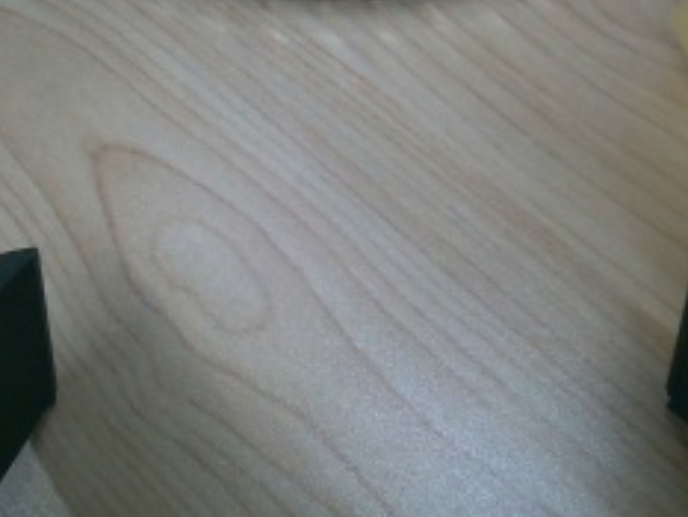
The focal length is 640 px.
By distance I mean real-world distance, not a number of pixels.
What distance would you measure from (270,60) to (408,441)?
0.075m

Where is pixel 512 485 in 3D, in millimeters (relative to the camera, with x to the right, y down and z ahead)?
(24, 32, 95)

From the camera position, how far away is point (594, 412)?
100 mm

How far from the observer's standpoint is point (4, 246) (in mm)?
105

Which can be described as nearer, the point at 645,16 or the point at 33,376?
the point at 33,376

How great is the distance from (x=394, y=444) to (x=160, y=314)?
41 mm

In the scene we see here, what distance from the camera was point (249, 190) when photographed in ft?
0.367

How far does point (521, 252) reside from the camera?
0.359 feet

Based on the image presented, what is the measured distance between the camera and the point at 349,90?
121mm

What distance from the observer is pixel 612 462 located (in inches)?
3.82

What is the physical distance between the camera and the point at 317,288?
0.105m

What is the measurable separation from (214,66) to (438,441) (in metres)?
0.079

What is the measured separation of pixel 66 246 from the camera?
0.347 ft

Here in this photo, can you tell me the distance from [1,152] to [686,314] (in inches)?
4.44

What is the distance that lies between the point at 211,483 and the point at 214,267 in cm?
3.4

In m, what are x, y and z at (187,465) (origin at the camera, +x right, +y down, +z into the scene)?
(-0.023, 0.030, 0.093)

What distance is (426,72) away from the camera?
0.124 m

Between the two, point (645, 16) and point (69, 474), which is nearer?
point (69, 474)

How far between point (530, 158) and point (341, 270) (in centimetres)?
4.1

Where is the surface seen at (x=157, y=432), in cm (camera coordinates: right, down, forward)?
(-2.8, 2.6, 9.5)

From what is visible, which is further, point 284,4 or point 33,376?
point 284,4
